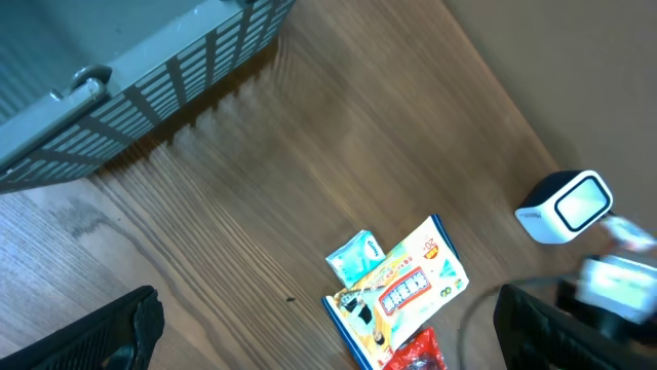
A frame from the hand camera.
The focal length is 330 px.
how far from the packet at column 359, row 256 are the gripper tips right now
Roughly 15.3 in.
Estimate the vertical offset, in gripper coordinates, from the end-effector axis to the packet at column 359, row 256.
Down: 9.0 in.
